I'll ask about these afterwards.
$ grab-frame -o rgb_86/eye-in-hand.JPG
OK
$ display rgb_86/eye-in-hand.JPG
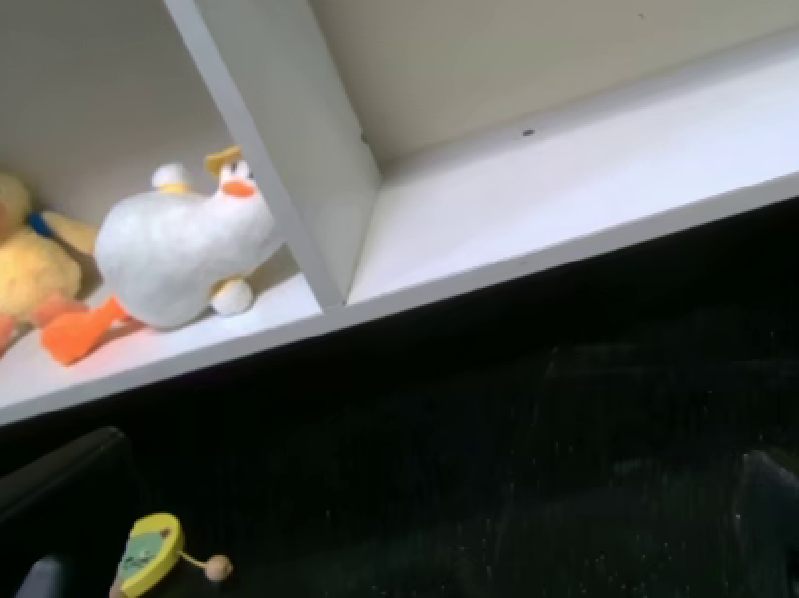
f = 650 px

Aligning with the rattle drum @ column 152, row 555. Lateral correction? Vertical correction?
Left: 0.150 m and down: 0.216 m.

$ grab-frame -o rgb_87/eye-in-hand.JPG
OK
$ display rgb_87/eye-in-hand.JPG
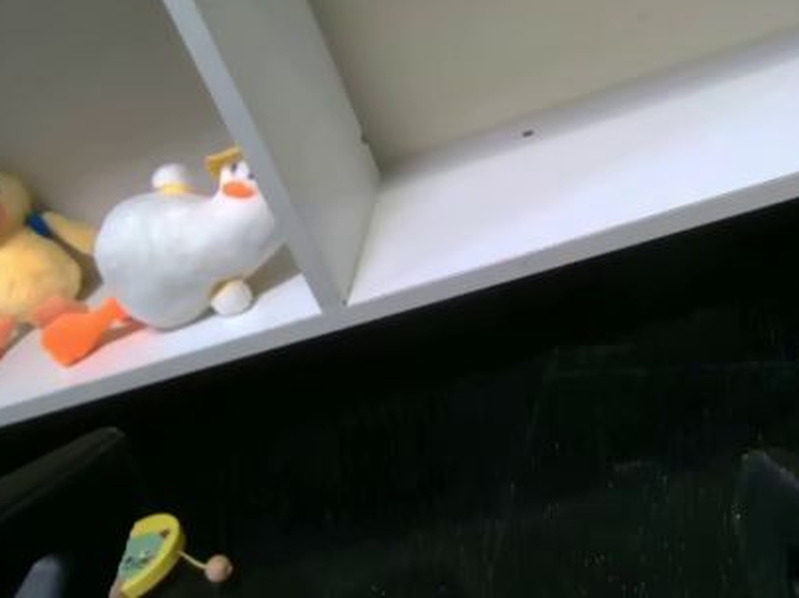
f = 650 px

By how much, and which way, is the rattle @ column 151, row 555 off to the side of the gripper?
Left: 0.152 m.

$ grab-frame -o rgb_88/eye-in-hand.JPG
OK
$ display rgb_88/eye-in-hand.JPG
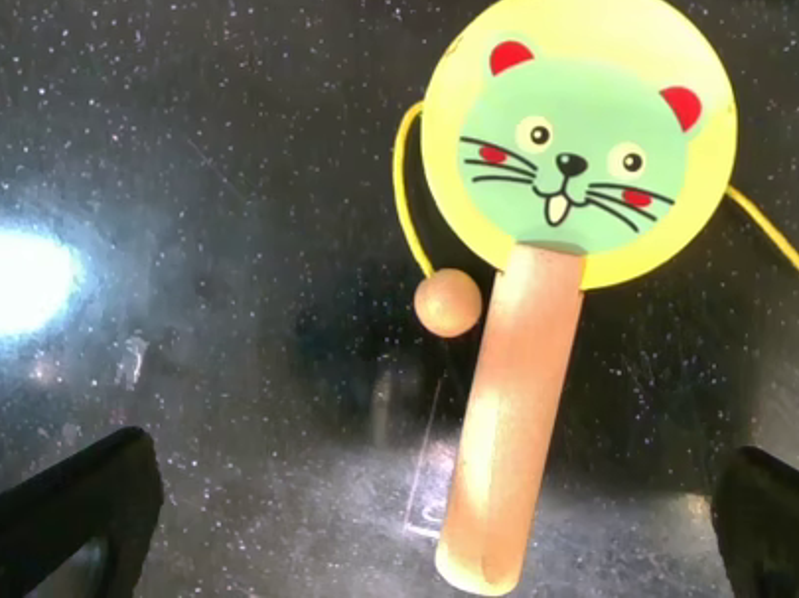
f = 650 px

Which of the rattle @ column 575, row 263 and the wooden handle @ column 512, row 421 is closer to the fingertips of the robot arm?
The wooden handle.

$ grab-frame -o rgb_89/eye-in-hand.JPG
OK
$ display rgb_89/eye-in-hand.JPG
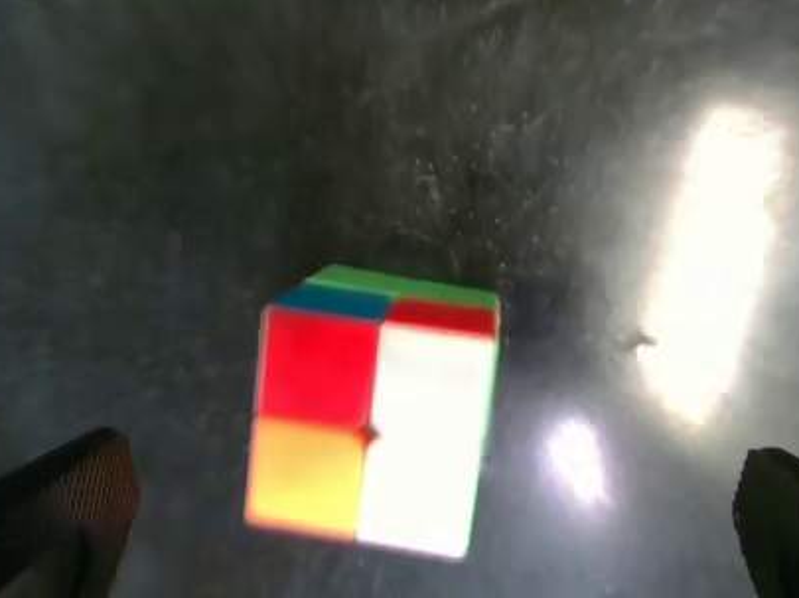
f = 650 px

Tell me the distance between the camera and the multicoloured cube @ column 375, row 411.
0.137 m.

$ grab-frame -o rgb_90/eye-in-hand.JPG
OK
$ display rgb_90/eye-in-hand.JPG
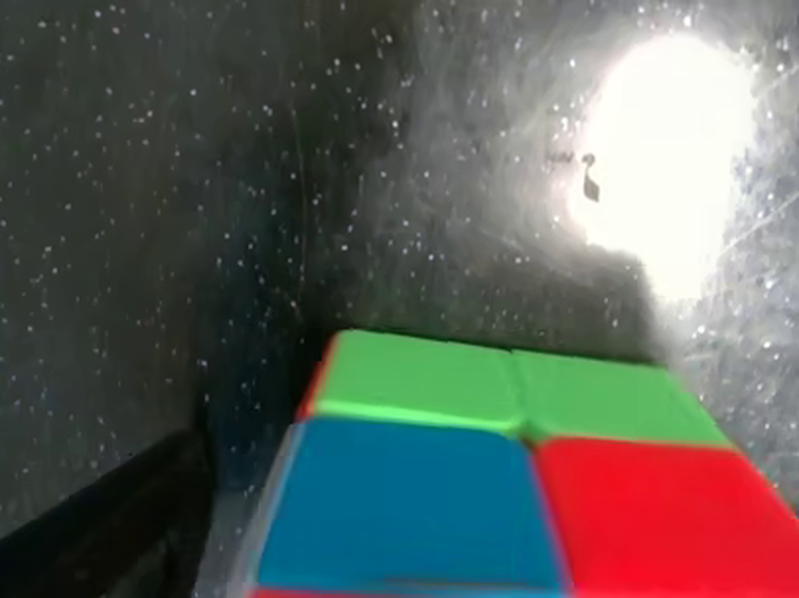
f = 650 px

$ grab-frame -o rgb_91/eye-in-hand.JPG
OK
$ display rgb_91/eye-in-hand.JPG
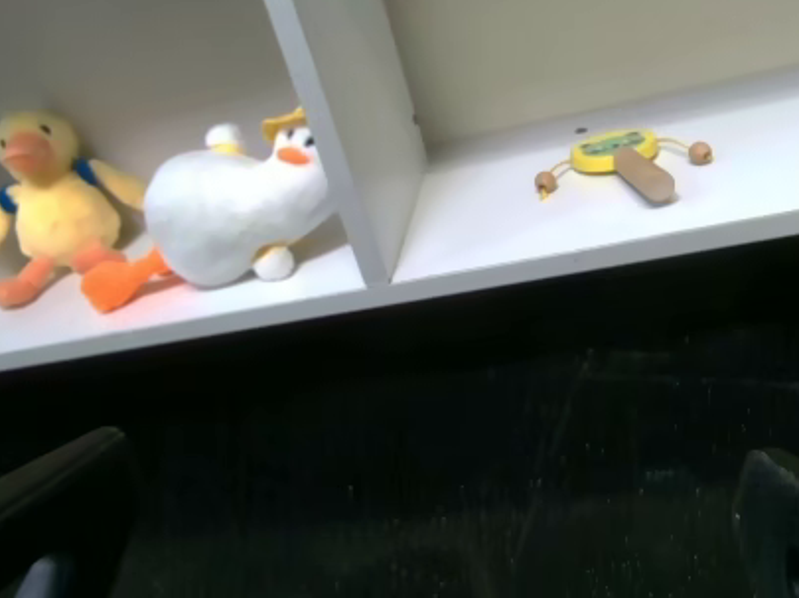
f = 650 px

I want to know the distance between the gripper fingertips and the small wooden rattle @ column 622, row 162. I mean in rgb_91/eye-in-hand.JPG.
0.284 m.

